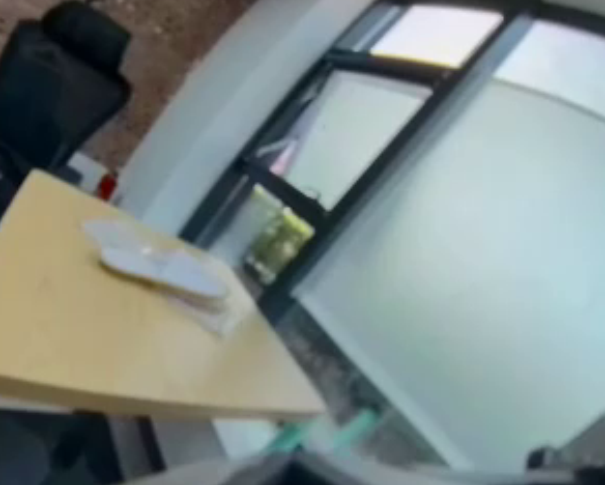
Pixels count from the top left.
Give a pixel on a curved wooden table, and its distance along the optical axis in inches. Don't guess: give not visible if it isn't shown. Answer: [79, 340], 12.1 inches
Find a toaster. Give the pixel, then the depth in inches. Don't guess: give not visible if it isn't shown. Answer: not visible
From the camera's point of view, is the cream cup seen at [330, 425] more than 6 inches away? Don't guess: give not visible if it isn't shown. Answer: not visible
